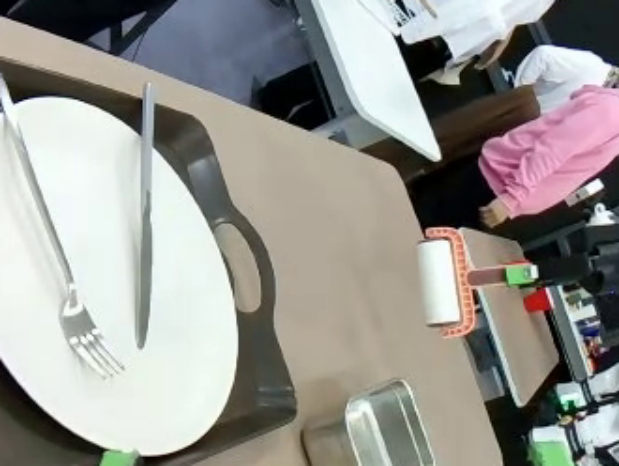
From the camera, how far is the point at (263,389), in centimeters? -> ~56.9 centimetres
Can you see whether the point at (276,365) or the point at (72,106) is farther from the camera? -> the point at (276,365)
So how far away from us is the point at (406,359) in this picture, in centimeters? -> ~91.6 centimetres
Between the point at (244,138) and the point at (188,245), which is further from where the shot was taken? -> the point at (244,138)
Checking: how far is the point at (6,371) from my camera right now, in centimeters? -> ~35.4 centimetres
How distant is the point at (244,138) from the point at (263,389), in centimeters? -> ~30.2 centimetres
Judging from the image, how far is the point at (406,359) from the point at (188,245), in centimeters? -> ~47.1 centimetres
